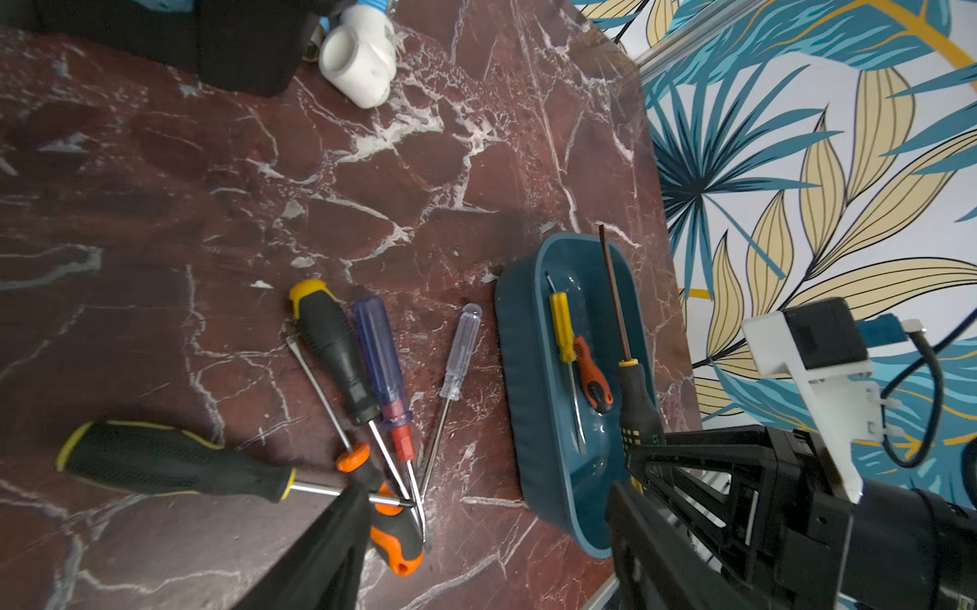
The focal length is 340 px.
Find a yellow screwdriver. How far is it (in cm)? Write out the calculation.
Pixel: (557, 299)
Edge pixels: (556, 290), (585, 453)
Span in the image = √((585 - 556)² + (453 - 290)²) = 166 px
Actual span ≈ 16.3 cm
Depth = focal length · actual span / span in the image = 340 · 16.3 / 166 = 33.4 cm
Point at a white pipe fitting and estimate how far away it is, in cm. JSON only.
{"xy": [357, 54], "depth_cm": 21.2}
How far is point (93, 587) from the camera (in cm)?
14.2
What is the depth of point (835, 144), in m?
0.509
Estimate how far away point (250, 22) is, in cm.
15.5
